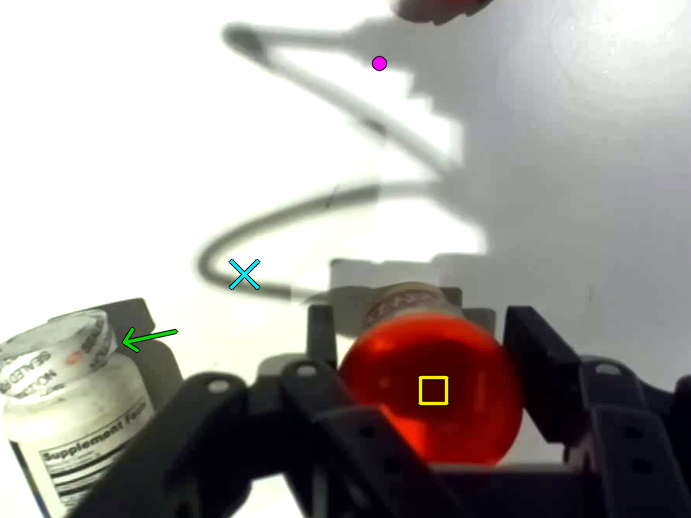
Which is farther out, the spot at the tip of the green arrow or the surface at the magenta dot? The spot at the tip of the green arrow
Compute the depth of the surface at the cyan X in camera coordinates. 206 millimetres
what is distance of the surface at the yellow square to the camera 153 millimetres
